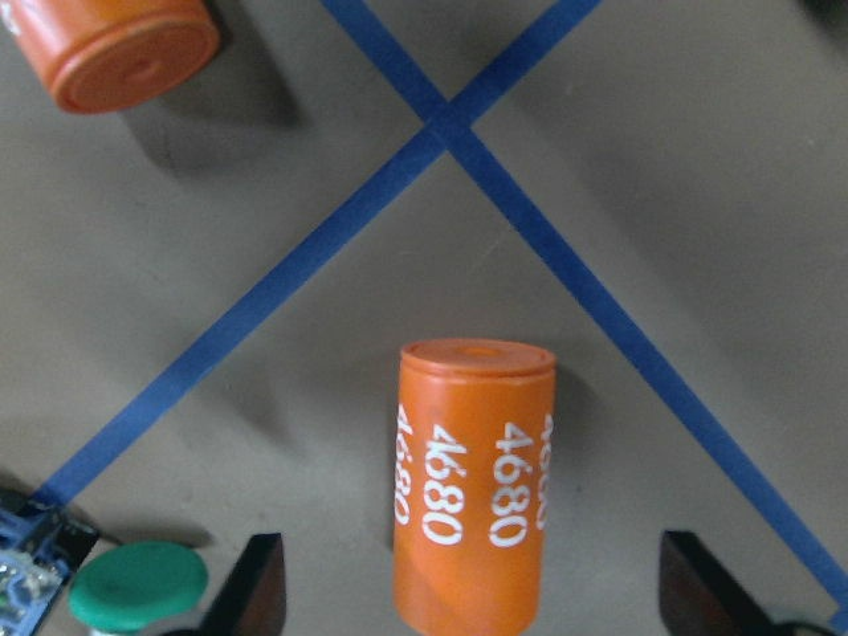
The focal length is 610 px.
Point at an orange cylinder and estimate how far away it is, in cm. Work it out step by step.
Position in the image: (475, 423)
Edge pixels: (395, 484), (544, 492)
Size in the image = √((544 − 395)² + (492 − 484)²) = 149 px
True size ≈ 4.3 cm
Depth = focal length × true size ÷ size in the image = 610 × 4.3 ÷ 149 = 17.6 cm
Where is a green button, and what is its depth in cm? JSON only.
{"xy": [139, 583], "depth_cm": 18.0}
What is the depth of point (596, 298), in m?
0.206
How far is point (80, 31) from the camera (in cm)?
13.9
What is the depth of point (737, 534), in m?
0.225
